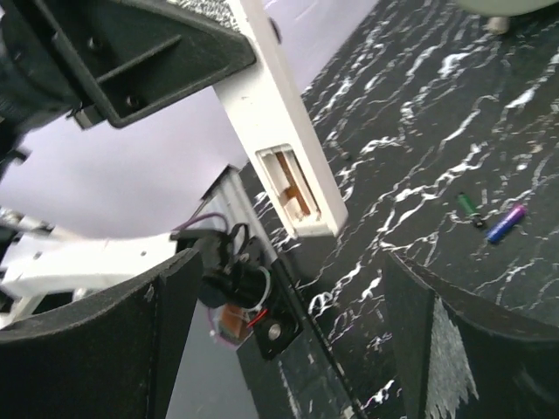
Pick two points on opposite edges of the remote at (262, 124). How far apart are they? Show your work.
True size ≈ 3.8 cm
Edge pixels: (237, 135), (304, 108)
Size in pixels = √((304 − 237)² + (135 − 108)²) = 72 px
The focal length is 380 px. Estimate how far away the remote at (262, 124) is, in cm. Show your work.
Depth = focal length × true size / size in pixels = 380 × 3.8 / 72 = 20.1 cm
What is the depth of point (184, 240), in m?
0.456
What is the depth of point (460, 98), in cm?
46.1
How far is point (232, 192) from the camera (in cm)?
73.5
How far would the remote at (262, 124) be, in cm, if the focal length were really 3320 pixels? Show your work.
Depth = focal length × true size / size in pixels = 3320 × 3.8 / 72 = 175.2 cm
